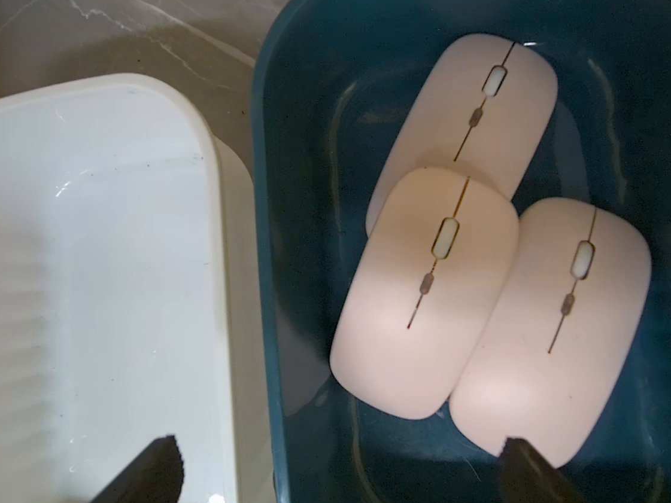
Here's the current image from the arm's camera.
point [474, 34] depth (cm) = 18.6
point [543, 191] depth estimate (cm) = 19.0
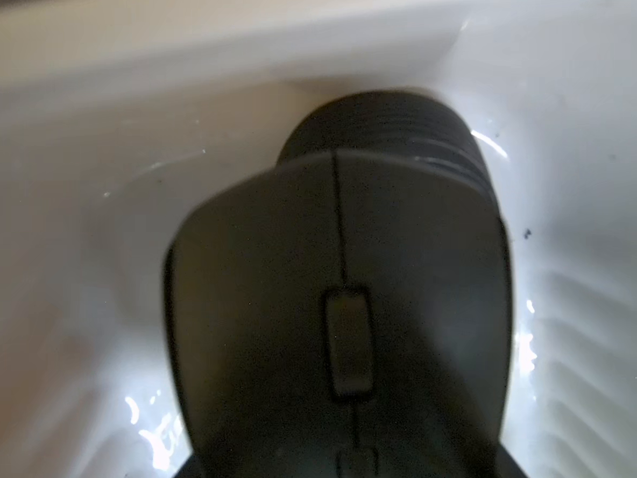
point [579, 405] depth (cm) = 10.7
point [540, 180] depth estimate (cm) = 8.9
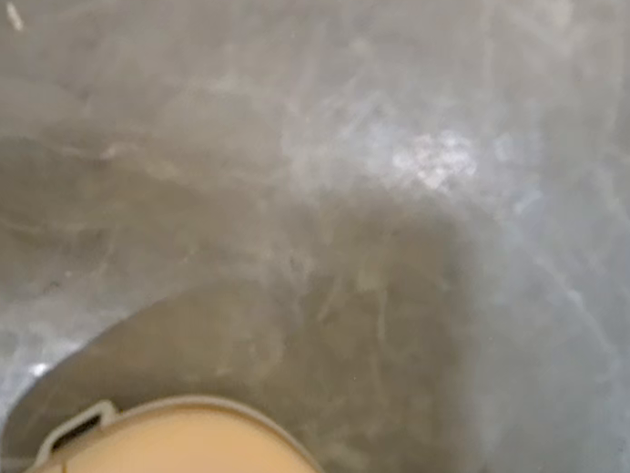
point [187, 194] depth (cm) = 7.7
point [314, 193] depth estimate (cm) = 8.1
